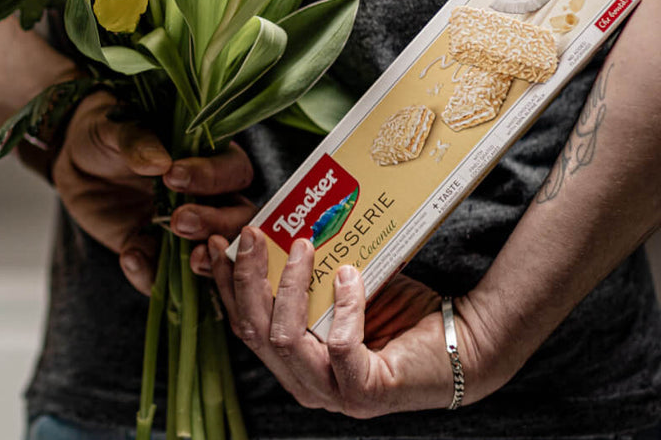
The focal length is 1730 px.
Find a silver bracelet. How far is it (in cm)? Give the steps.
Pixel: (454, 353)
Endpoints: (447, 298), (459, 406)
Span in the image = √((459 − 447)² + (406 − 298)²) = 109 px
True span ≈ 5.7 cm
Distance from the camera = focal length × true span / span in the image = 1730 × 5.7 / 109 = 90.5 cm
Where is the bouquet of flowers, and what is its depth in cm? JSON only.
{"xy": [186, 4], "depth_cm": 89.0}
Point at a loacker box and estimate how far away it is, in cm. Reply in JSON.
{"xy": [446, 108], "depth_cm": 89.0}
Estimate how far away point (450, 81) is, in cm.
88.9
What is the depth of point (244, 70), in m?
0.881
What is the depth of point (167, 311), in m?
0.972
